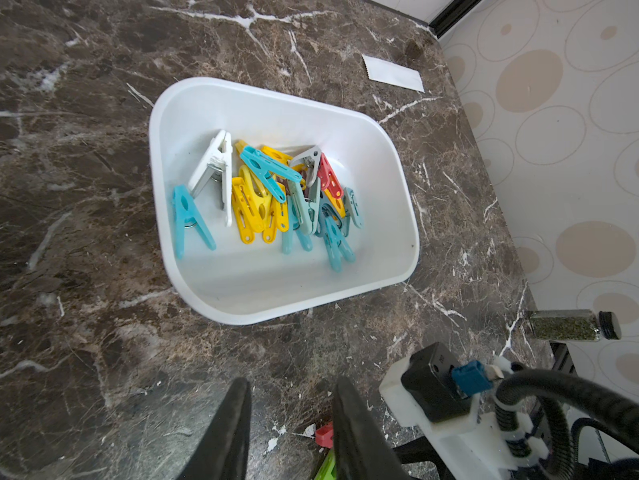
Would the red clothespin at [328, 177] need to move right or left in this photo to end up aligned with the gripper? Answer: left
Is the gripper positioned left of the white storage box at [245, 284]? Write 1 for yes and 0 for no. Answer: 0
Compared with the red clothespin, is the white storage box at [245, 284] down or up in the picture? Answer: down
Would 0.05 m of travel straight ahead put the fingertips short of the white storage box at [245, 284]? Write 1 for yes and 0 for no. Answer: 1
